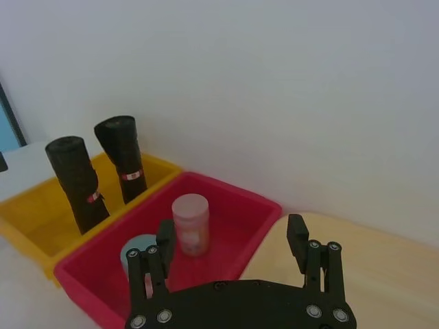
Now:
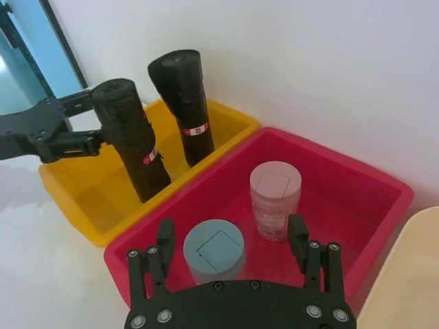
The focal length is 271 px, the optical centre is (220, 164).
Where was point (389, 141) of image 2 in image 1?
[264, 176]
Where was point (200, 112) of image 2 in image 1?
[135, 161]
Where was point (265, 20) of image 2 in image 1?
[180, 99]
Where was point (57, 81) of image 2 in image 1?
out of view
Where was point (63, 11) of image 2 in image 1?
[8, 77]
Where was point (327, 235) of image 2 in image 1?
[233, 248]
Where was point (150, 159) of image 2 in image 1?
[93, 198]
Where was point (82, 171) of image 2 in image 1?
[26, 214]
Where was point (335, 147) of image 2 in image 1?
[234, 183]
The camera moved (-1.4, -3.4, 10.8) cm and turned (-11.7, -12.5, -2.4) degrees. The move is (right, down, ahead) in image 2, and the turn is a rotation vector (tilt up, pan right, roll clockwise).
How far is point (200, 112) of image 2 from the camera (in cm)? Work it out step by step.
Same point in image 1: (135, 161)
Lens distortion: small
Corrected for the turn = (135, 161) rotated by (11.7, 12.5, 2.4) degrees = (197, 104)
Shift in y = 104 - 112 = -8 px, too small to triangulate
Depth by eye: about 33.0 cm
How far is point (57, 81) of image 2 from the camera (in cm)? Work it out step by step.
Same point in image 1: out of view, so can't triangulate
Depth by eye: about 126.5 cm
